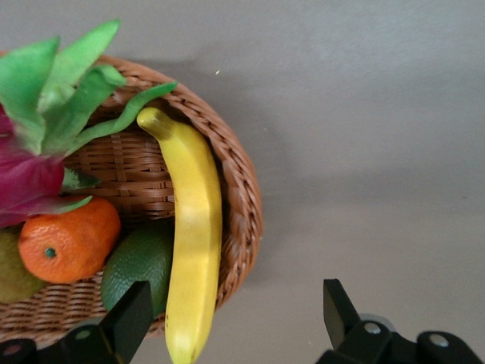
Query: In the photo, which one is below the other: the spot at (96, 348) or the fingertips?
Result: In the photo, the spot at (96, 348) is below the fingertips.
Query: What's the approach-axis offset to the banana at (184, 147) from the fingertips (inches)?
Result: Close to 3.0 in.
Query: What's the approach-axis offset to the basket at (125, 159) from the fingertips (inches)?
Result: Close to 4.9 in.
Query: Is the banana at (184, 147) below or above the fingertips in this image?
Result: In the image, the banana at (184, 147) is above the fingertips.
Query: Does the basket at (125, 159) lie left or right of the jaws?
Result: From what I can see, left.
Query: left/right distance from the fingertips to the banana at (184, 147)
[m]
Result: My estimate is 0.043 m to the left.
